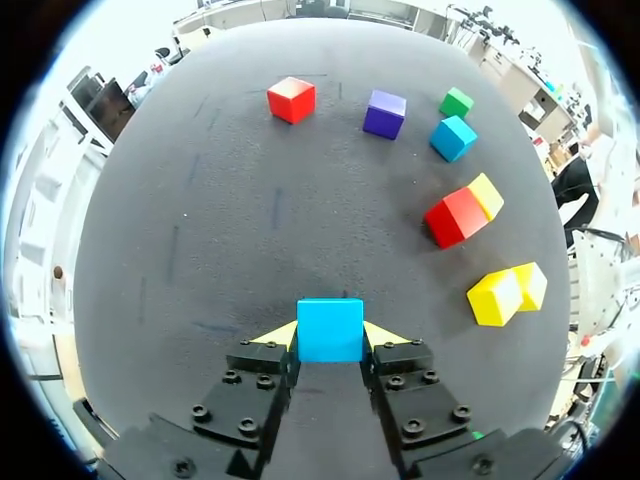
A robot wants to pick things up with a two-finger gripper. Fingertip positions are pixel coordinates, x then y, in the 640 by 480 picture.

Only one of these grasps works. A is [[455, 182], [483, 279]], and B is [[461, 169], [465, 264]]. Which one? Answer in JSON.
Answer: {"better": "B", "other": "blocked"}

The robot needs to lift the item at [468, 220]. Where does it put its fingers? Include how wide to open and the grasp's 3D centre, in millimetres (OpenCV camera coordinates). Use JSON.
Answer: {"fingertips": [[443, 186], [479, 243]], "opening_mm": 54, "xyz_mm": [106, -24, 143]}

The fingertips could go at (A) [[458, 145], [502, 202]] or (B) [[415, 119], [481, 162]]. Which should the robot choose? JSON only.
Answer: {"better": "B", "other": "finger_hits_object"}

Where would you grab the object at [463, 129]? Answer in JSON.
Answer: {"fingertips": [[425, 119], [474, 171]]}

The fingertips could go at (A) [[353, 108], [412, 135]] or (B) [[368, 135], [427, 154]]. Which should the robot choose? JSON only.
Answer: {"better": "A", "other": "slips"}

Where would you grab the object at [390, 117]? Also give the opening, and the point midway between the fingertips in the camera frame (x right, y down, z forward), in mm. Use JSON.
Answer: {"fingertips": [[354, 112], [409, 130]], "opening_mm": 53, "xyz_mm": [47, -112, 162]}

